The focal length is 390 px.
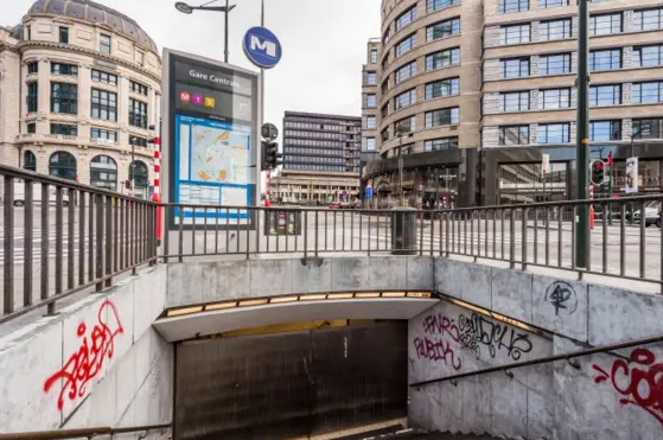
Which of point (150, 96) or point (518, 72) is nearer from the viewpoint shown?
point (518, 72)

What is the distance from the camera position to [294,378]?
331 inches

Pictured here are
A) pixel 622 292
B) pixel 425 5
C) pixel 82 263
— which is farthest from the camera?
pixel 425 5

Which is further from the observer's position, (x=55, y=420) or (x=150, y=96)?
(x=150, y=96)

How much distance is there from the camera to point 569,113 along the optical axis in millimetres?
29943

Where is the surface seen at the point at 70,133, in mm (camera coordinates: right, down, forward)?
(-32645, -10828, 50995)

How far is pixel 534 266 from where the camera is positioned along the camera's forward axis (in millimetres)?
5237

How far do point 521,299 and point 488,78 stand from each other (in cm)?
3132

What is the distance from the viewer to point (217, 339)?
7.85 metres

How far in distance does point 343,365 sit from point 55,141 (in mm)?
55018

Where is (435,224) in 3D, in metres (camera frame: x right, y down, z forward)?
(2.05, 0.10, 7.57)

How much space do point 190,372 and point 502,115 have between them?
31.0 metres

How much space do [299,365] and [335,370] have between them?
33.1 inches

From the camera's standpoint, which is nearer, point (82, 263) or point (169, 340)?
point (82, 263)

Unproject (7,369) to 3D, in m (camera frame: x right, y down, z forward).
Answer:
(-1.55, 0.72, 1.94)

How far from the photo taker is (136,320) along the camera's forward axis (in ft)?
14.3

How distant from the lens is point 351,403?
8736 mm

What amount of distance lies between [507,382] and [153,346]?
207 inches

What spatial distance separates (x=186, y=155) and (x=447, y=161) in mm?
28891

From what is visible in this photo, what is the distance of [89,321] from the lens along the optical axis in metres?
2.97

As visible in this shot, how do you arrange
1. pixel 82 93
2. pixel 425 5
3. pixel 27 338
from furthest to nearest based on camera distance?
pixel 82 93 → pixel 425 5 → pixel 27 338

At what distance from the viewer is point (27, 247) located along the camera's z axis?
2.44 meters

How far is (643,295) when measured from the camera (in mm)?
3534
